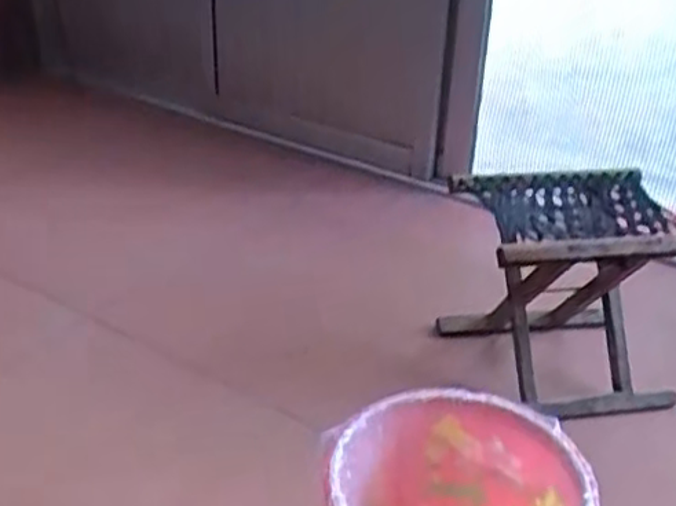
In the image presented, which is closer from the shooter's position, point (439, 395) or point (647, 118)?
point (439, 395)

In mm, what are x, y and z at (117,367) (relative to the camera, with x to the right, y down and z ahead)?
(-363, 189, 1356)

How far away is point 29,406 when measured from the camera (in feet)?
4.516

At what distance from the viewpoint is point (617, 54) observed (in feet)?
7.744

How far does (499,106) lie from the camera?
2.151m

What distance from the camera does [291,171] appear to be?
1.806 m

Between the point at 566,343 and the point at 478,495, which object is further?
the point at 566,343

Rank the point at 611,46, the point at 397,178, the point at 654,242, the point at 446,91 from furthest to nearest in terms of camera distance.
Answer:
the point at 611,46 → the point at 446,91 → the point at 397,178 → the point at 654,242

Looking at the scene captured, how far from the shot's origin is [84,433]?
54.13 inches

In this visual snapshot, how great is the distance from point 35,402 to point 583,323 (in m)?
0.928

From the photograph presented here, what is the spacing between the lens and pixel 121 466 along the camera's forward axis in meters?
1.369

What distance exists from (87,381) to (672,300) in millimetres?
988

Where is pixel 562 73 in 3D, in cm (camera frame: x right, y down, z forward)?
(62.7, -50.2, 228.7)

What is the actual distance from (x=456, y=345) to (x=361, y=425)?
1.805 ft

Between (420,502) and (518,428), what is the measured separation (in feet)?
0.493

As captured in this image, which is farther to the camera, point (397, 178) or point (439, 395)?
point (397, 178)

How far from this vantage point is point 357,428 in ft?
2.660

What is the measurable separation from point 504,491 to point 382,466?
134 mm

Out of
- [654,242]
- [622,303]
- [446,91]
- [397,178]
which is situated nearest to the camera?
[654,242]

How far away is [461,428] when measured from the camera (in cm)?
85.8

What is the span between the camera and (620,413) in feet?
3.995

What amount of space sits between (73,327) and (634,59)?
1.790 metres

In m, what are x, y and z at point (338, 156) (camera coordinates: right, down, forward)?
(0.000, -0.213, 1.804)
